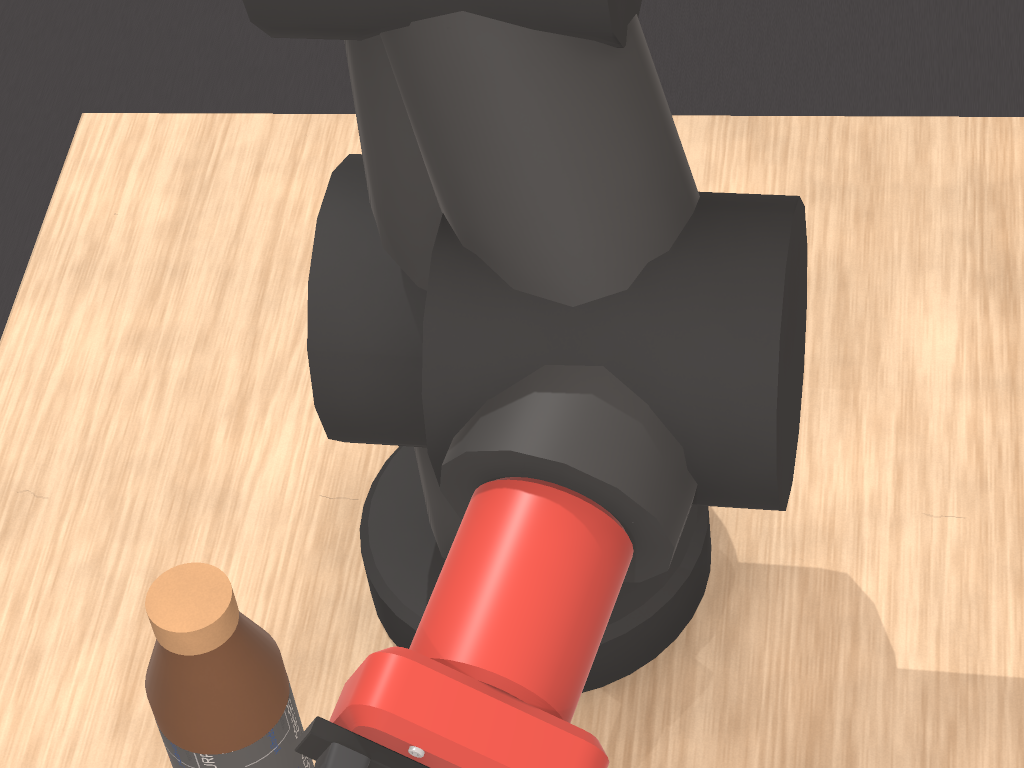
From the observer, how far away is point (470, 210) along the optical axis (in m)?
0.80

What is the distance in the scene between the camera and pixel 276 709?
2.855ft

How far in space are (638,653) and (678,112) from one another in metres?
1.19

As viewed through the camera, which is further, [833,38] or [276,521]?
[833,38]

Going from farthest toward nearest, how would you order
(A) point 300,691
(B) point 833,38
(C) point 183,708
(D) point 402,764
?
1. (B) point 833,38
2. (A) point 300,691
3. (C) point 183,708
4. (D) point 402,764

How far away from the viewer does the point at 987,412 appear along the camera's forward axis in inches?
41.33

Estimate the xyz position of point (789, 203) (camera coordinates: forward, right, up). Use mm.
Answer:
(822, 92, 60)

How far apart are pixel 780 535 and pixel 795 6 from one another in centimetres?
124.4

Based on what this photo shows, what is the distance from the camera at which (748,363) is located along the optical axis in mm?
788

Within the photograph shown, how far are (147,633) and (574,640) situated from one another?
0.965ft

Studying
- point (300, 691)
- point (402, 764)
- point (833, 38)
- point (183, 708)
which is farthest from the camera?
point (833, 38)

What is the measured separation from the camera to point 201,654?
844 millimetres

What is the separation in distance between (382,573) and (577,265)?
22.9cm

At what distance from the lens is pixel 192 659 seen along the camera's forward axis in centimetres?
84.5

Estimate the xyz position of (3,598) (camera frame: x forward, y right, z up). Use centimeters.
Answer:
(103.8, -21.4, -9.0)

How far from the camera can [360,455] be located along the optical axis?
1.07 metres

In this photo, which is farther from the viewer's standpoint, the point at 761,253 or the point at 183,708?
the point at 183,708

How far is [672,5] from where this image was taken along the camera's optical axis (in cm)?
220.7

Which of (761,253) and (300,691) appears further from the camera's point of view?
(300,691)

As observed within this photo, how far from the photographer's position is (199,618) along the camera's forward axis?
2.737ft

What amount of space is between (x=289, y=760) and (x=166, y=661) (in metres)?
0.07

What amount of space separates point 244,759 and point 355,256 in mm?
182

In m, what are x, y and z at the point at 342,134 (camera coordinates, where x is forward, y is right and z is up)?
(1.215, -0.083, 0.123)
